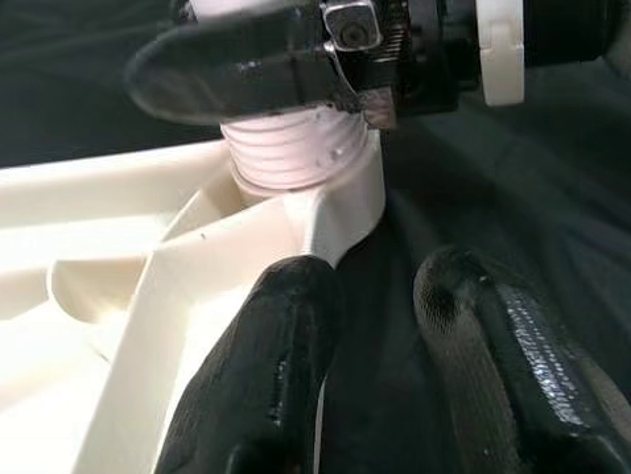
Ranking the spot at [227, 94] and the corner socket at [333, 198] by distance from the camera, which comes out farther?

the corner socket at [333, 198]

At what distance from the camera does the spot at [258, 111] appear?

about 14 cm

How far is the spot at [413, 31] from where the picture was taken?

about 12 cm

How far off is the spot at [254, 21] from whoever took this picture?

about 12 cm

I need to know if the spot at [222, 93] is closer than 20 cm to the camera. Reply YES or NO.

YES

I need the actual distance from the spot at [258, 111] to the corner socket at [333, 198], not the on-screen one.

about 5 cm

